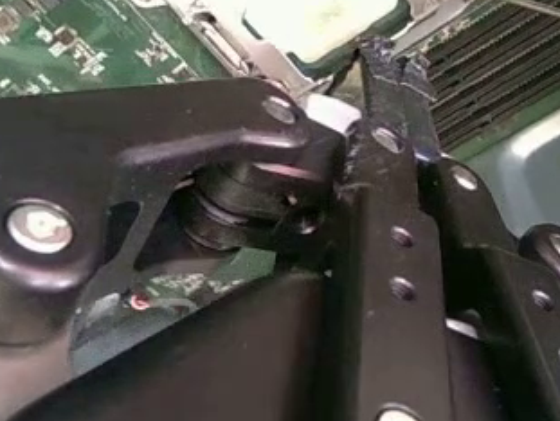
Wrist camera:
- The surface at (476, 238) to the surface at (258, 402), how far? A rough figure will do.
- The distance is about 51 millimeters.
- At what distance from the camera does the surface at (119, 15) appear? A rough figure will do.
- 234 millimeters.
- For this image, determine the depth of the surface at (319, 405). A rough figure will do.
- 69 millimeters from the camera.
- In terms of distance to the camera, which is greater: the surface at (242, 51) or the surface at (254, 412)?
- The surface at (242, 51) lies farther out.
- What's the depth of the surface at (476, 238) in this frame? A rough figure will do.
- 107 millimeters from the camera.
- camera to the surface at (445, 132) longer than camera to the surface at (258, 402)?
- yep
